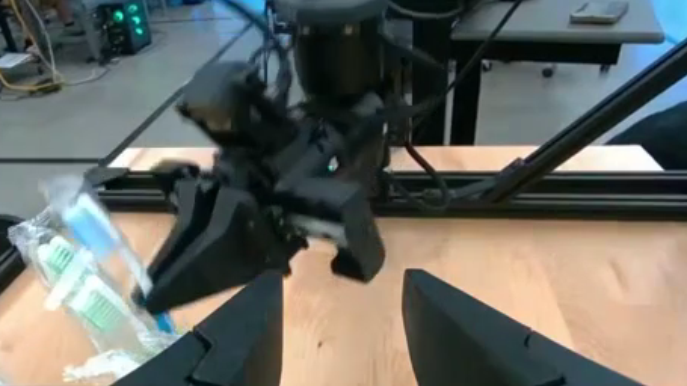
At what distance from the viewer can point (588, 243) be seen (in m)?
0.509

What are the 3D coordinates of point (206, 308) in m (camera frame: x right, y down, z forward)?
(-0.128, 0.107, 0.442)

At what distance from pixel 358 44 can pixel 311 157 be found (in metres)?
0.071

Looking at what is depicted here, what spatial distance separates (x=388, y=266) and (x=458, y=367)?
410 millimetres

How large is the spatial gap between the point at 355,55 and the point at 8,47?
504.5 centimetres

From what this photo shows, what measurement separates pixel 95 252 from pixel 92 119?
10.755 feet

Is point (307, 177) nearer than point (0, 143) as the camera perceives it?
Yes

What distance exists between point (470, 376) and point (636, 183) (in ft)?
1.905

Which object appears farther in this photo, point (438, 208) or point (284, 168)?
point (438, 208)

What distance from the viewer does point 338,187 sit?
9.49 inches

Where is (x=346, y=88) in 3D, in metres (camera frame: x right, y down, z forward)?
(0.001, -0.064, 0.303)

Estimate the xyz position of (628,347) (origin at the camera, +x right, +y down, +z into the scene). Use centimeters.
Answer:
(21.9, 12.0, 39.6)

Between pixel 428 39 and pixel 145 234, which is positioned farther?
pixel 428 39

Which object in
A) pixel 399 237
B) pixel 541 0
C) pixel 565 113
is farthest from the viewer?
pixel 565 113

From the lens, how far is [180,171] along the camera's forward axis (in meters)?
0.323

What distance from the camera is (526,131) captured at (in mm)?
2587

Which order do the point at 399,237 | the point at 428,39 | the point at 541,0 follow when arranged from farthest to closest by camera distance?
the point at 541,0 → the point at 428,39 → the point at 399,237

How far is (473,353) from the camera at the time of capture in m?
0.074

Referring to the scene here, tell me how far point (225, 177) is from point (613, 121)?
0.384 m

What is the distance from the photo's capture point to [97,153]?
2659 mm

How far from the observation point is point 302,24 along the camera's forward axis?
0.278 meters

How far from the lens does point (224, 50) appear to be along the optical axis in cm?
428.8

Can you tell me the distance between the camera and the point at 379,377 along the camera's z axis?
374 millimetres
